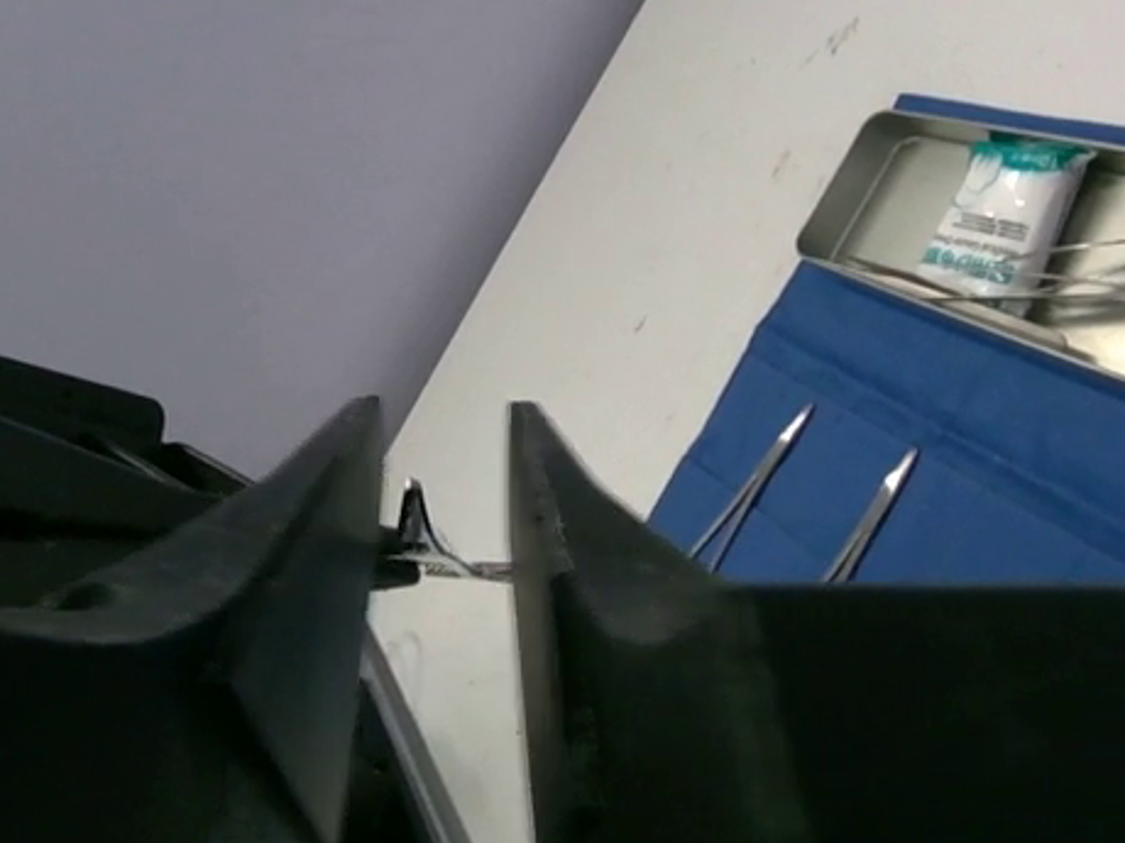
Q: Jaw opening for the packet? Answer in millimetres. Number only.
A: 47
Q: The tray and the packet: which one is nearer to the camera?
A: packet
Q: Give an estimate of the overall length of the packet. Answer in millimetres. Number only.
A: 72
